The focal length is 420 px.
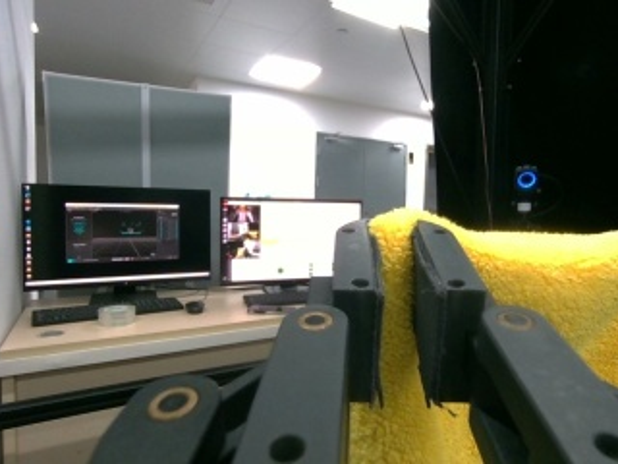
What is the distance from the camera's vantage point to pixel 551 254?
0.12 metres

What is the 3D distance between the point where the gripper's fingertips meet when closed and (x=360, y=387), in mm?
37

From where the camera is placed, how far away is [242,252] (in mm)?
1728

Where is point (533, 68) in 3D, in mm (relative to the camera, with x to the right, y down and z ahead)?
(748, -544, 1324)

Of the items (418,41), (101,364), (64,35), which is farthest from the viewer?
(418,41)

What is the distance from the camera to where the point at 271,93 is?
4959 mm

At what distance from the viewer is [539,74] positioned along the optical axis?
1.31m

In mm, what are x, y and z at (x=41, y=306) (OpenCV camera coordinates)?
(-896, 251, 1493)

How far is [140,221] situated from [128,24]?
281.5cm

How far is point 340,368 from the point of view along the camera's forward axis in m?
0.06

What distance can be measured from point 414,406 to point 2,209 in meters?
1.41

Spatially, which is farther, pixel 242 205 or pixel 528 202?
pixel 242 205

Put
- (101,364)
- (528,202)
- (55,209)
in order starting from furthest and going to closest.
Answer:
1. (55,209)
2. (528,202)
3. (101,364)

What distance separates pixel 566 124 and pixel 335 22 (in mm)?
2997

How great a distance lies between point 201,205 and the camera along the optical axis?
169.7cm

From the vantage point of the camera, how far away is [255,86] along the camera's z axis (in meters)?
4.87

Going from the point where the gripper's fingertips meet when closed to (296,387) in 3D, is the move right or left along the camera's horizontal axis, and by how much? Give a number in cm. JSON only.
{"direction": "left", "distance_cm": 2.2}

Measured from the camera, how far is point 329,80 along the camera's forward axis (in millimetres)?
4919

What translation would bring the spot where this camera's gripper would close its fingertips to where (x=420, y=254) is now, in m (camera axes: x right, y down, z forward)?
(0.006, -0.002, -0.013)

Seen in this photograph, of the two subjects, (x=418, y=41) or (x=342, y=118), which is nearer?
(x=418, y=41)

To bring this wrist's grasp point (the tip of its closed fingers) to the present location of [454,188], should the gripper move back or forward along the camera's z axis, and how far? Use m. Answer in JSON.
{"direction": "forward", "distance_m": 1.244}

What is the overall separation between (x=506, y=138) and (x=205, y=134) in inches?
48.46

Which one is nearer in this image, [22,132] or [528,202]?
[528,202]

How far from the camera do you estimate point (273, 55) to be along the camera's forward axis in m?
4.28

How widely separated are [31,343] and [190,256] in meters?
0.62

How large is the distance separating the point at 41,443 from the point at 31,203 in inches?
29.51

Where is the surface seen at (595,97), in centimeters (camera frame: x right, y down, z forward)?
(86.1, -40.4, 117.7)
